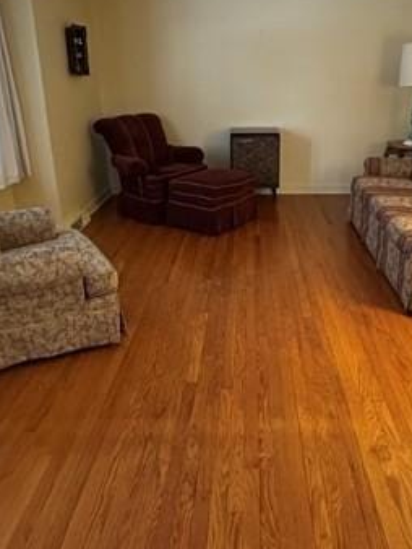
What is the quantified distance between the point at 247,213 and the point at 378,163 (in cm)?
126

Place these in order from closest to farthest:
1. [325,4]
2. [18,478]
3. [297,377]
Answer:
1. [18,478]
2. [297,377]
3. [325,4]

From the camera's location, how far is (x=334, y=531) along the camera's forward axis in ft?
5.33

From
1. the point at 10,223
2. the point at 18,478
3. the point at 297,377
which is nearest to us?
the point at 18,478

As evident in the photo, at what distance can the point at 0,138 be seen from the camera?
371 centimetres

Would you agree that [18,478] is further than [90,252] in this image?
No

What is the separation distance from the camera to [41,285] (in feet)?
7.97

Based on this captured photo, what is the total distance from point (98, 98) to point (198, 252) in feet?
7.88

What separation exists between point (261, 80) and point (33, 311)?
12.3ft

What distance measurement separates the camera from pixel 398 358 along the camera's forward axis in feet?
8.19

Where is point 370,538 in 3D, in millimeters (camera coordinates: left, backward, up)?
(-524, -1596, -816)

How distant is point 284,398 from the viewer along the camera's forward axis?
7.36 feet

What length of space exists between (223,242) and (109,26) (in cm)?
274

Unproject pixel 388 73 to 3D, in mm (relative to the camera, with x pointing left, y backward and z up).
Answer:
(-1939, -4981, 2132)

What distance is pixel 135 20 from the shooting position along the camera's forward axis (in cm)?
504

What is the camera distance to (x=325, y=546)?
1.58 meters

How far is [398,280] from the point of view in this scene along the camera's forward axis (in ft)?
10.0

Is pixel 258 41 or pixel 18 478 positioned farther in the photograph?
pixel 258 41

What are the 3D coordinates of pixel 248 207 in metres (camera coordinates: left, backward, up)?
(-0.41, -4.51, 0.64)

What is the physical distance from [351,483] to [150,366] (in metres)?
1.11

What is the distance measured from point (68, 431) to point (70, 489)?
0.31 m

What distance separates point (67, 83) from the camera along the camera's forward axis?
4462 millimetres

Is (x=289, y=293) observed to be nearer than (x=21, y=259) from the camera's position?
No
